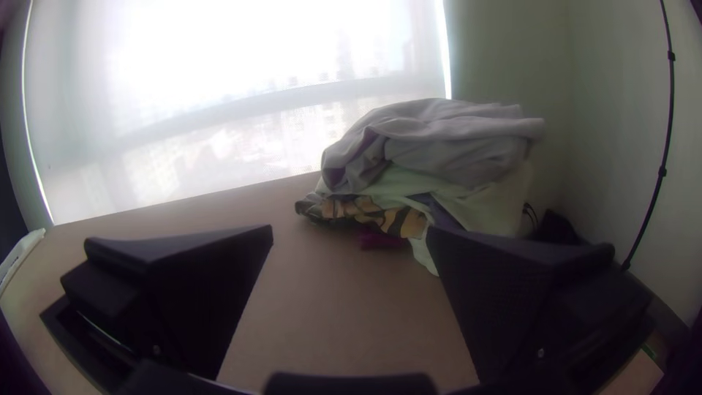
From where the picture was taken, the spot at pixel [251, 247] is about 8.5 centimetres away.
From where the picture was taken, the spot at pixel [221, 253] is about 6.6 centimetres away.
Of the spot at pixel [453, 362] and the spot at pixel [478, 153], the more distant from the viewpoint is the spot at pixel [478, 153].
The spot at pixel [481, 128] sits 20.7 centimetres from the camera.
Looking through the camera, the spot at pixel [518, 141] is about 18.9 centimetres away.
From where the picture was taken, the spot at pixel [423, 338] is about 17.2 centimetres away.
